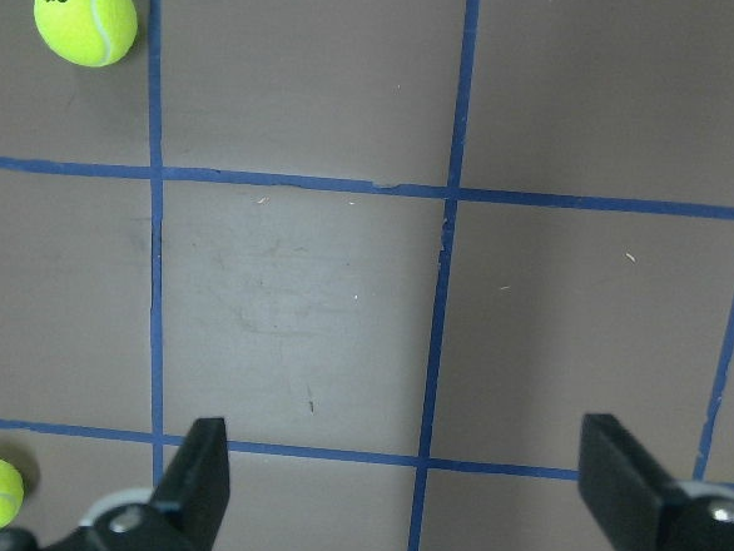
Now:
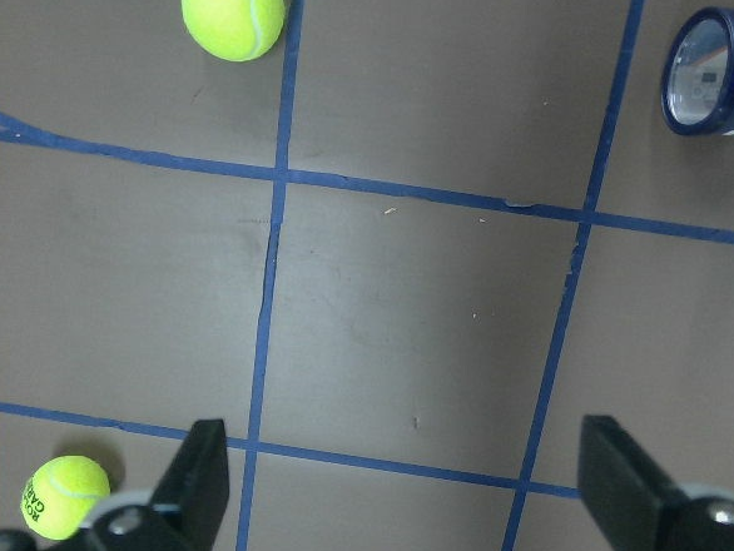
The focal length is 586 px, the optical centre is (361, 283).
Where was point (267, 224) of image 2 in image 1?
[149, 221]
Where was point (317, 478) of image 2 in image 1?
hidden
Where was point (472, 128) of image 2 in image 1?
[332, 115]
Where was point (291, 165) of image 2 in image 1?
[165, 163]
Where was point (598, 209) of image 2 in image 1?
[461, 185]
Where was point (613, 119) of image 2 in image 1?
[465, 98]
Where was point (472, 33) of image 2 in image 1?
[322, 25]
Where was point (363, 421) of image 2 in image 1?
[261, 408]
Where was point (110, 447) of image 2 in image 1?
[23, 448]
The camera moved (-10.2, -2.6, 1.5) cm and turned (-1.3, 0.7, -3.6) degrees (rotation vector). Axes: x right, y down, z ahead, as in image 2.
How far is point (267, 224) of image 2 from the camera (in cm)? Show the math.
Match in image 1: (149, 221)
Lens distortion: small
Corrected for the turn = (149, 221) rotated by (1.3, -0.7, 3.6) degrees = (145, 194)
Disparity in x = 145 − 267 = -122 px
Pixels from centre = 145 − 361 = -216 px
Depth = (focal length × move right − pixels from centre × move ahead) ÷ disparity = (586 × (-10.2) − (-216) × 1.5) ÷ (-122) = (-5977.2 − (-324)) ÷ (-122) = -5653.2 ÷ (-122) = 46.3 cm
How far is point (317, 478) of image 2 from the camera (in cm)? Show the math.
Match in image 1: hidden, so can't triangulate
Depth by eye ≈ 51.6 cm
